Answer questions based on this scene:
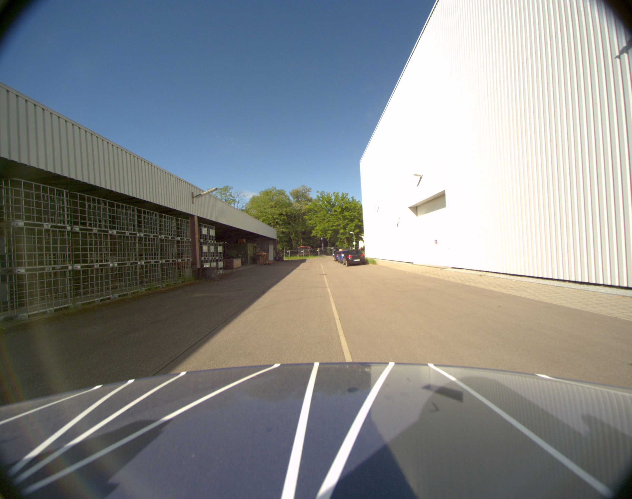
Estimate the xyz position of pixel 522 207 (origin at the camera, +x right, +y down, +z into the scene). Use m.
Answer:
(7.05, -1.51, 7.62)

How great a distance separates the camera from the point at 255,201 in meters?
49.7

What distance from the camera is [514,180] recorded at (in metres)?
7.87

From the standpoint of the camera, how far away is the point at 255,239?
39.7 m

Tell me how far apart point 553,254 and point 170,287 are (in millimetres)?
14778

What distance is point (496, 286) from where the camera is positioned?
24.5 feet

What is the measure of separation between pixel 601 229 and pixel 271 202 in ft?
161

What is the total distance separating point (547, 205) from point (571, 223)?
909 millimetres

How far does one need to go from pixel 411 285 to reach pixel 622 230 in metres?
5.38

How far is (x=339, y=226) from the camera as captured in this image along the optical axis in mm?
50196

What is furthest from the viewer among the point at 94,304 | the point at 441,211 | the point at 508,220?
the point at 441,211

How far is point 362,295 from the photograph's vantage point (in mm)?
7901

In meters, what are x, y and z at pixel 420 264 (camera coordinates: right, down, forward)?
(7.88, 0.97, 16.93)

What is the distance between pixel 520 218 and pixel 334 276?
955 centimetres

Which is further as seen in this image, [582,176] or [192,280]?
[192,280]

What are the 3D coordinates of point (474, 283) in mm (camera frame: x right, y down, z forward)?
(5889, 1193, 8318)

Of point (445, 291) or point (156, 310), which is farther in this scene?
point (445, 291)

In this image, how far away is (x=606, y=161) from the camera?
5.38m

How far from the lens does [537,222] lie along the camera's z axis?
23.3 ft

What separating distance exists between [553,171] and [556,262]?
2.70 meters

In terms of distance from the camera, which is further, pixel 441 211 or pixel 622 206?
pixel 441 211

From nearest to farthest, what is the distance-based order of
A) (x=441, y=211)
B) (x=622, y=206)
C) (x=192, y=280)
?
(x=622, y=206) < (x=192, y=280) < (x=441, y=211)

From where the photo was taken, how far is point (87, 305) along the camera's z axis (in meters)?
6.86
